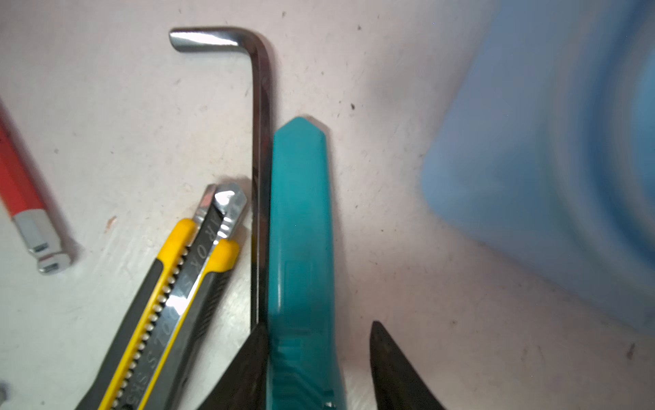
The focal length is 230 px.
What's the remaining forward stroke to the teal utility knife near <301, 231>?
Estimated 2.0 cm.
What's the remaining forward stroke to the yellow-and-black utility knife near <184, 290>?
Estimated 1.1 cm.
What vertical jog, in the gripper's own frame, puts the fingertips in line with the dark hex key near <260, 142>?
For the arm to point straight at the dark hex key near <260, 142>, its up/down shift in the end effector's frame is 6.5 cm up.
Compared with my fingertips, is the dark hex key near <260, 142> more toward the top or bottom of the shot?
The dark hex key near <260, 142> is nearer the top of the shot than the fingertips.
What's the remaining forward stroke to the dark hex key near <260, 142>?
Estimated 4.2 cm.
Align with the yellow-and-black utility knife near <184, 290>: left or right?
Left for the yellow-and-black utility knife near <184, 290>.
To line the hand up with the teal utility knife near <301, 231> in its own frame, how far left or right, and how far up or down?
The gripper should go 0.4 cm left and 3.5 cm up.
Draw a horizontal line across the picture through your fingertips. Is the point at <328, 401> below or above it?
In the picture, the point at <328, 401> is below the fingertips.
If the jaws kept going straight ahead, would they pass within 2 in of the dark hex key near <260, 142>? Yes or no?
no
